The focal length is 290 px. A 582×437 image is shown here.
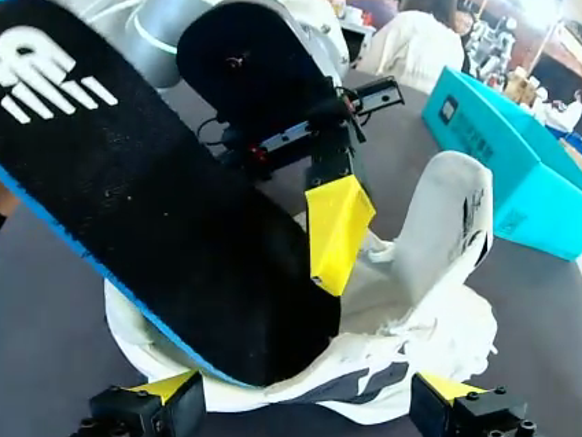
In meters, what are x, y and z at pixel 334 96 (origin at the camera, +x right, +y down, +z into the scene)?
(0.022, -0.066, 0.145)

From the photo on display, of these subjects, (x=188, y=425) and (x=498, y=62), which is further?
(x=498, y=62)

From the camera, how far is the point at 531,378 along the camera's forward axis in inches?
8.01

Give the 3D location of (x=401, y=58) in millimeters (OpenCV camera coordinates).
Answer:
(396, -626, 922)

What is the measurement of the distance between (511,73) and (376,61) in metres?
4.118

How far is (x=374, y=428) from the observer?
16.8 centimetres

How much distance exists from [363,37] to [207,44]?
2538 millimetres

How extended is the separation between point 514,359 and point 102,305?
0.419 meters

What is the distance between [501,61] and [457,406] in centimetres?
460.0

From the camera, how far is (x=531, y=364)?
0.707 ft

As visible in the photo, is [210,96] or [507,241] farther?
[507,241]

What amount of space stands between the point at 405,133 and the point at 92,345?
1.825 feet

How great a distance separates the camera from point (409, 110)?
1.965ft

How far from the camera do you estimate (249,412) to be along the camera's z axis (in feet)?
0.550

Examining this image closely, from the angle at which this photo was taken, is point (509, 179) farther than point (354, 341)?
Yes

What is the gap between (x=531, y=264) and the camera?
331 millimetres

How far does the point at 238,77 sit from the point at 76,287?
0.224m

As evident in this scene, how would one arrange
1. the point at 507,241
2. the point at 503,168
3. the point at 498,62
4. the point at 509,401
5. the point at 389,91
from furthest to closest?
1. the point at 498,62
2. the point at 507,241
3. the point at 503,168
4. the point at 389,91
5. the point at 509,401

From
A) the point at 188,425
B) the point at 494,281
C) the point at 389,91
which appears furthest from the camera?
the point at 494,281

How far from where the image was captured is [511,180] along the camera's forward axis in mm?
298

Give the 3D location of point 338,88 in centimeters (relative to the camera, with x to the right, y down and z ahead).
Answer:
(2.5, -7.3, 14.8)

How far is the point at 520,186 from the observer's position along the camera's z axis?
0.281 m

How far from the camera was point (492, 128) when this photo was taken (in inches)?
13.58
